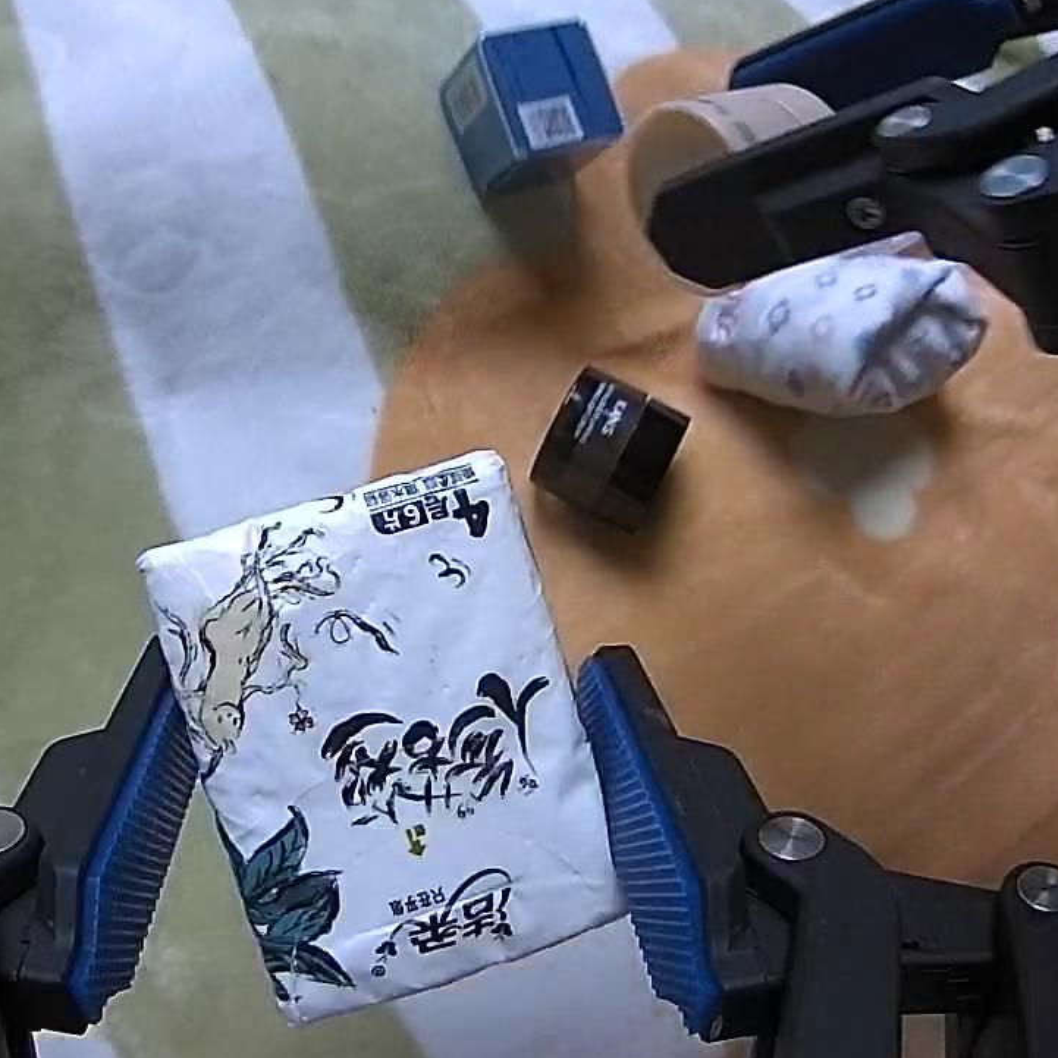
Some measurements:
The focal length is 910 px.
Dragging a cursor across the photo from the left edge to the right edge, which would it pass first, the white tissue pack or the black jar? The white tissue pack.
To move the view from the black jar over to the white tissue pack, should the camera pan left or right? Left.
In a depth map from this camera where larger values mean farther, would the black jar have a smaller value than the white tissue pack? No.
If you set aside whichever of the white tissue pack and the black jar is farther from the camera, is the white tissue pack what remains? Yes.
